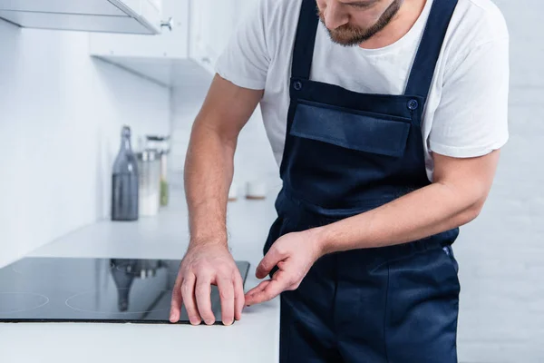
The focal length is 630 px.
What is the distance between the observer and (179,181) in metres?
3.04

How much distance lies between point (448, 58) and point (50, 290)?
0.86 metres

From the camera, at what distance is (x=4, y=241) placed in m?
1.38

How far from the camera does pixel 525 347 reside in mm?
2760

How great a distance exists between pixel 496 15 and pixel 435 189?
13.5 inches

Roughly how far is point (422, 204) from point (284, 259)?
299mm

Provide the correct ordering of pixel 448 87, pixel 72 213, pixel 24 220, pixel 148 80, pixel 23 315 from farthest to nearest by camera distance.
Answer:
pixel 148 80 → pixel 72 213 → pixel 24 220 → pixel 448 87 → pixel 23 315

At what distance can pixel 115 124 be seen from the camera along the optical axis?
7.34ft

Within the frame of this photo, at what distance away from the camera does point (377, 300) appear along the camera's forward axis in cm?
122

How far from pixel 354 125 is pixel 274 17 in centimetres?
28

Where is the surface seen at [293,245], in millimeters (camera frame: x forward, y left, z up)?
(1030, -35, -105)

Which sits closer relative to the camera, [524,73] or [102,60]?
[102,60]

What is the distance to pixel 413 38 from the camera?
1211mm

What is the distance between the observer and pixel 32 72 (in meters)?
1.49

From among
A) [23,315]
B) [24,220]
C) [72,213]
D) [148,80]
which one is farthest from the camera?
[148,80]

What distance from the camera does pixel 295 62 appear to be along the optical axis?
4.19 ft

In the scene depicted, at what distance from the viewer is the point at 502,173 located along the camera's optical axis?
2732mm

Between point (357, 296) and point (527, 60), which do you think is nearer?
point (357, 296)

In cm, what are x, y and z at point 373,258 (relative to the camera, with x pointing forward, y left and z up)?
(124, -20, -15)

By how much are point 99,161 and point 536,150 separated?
1828mm

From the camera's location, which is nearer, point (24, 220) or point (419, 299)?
point (419, 299)

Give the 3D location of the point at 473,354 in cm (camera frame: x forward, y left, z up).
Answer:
(276, -88, -76)

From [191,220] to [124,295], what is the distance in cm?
19
